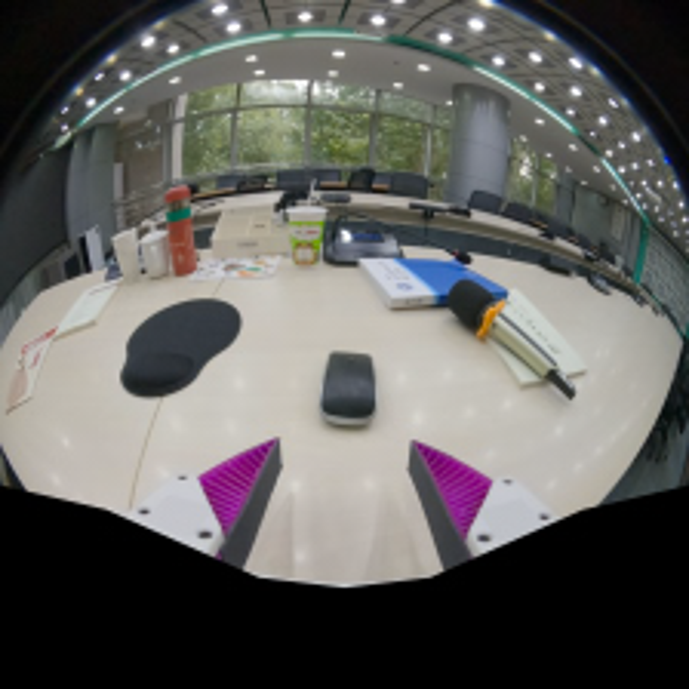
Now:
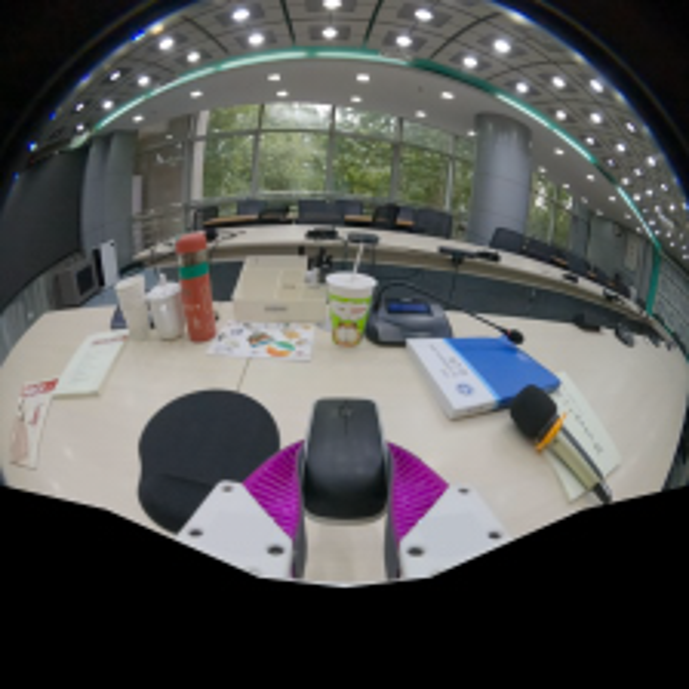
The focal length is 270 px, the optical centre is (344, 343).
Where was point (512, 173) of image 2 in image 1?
[489, 140]
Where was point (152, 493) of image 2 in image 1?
[133, 368]
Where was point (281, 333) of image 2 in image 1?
[251, 262]
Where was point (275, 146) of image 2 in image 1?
[253, 121]
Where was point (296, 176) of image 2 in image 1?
[275, 150]
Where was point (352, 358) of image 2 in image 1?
[310, 274]
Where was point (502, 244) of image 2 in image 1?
[479, 205]
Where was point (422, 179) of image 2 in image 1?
[403, 148]
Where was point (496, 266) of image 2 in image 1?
[467, 220]
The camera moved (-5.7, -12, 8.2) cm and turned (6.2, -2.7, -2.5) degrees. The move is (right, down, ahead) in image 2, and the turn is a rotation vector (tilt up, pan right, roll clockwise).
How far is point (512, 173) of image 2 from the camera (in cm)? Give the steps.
Match in image 1: (489, 140)
Lens distortion: too large to triangulate
Depth by eye ≈ 273.7 cm
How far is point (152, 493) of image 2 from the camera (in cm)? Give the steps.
Match in image 1: (133, 368)
Lens distortion: too large to triangulate
Depth by eye ≈ 20.8 cm
